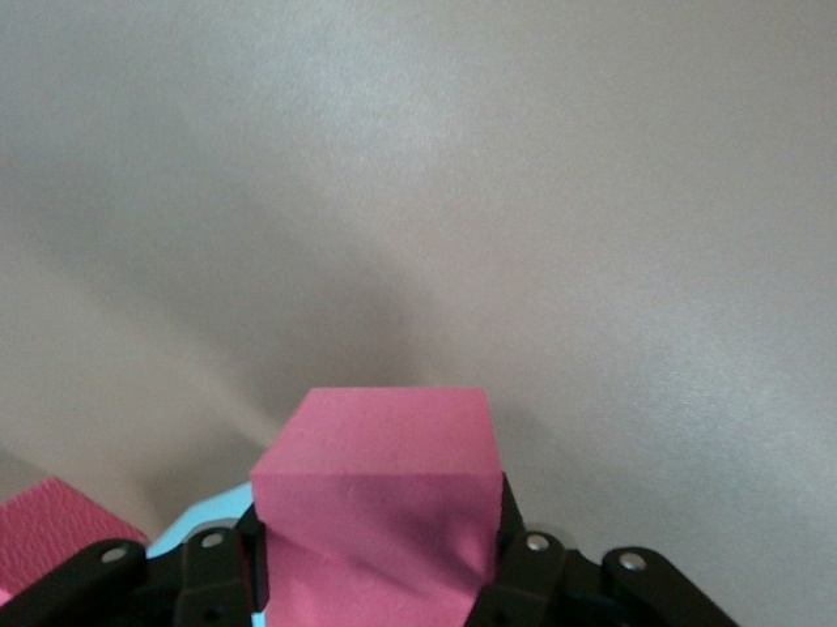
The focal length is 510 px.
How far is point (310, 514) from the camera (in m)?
0.12
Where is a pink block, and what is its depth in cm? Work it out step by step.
Position in the image: (379, 482)
Edge pixels: (256, 507), (500, 507)
Apparent span = 500 - 256 = 244 px
Actual span ≈ 5.9 cm
Depth = focal length × actual span / apparent span = 510 × 5.9 / 244 = 12.3 cm
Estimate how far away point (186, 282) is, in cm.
24.1
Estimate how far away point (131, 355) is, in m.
0.25
